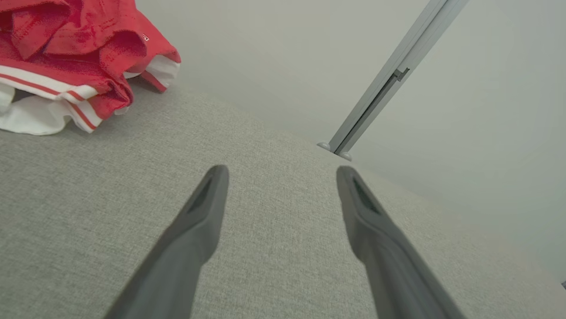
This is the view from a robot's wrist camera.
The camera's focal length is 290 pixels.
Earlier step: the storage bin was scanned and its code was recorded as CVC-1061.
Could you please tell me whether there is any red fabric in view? Yes, there is.
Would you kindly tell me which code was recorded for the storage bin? CVC-1061
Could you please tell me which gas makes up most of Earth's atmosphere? Nitrogen
How do the point at pixel (51, 28) and the spot at (242, 30) compare, which is closer to the camera? Answer in a sentence. Of the two, the point at pixel (51, 28) and the spot at (242, 30), the one nearest the camera is the point at pixel (51, 28).
How far does the camera sit from the spot at (355, 135) (cm)? Answer in a sentence. As far as I can tell, the spot at (355, 135) is 76.5 cm from the camera.
Distance of the spot at (68, 107) from the lens (cm)? Answer in a sentence. The photo places the spot at (68, 107) at a depth of 22.8 cm.
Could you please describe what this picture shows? A gripper's two grey fingers reach over a grey textured surface, with a crumpled red and white striped piece of fabric at the upper left and a metal post against a pale wall behind.
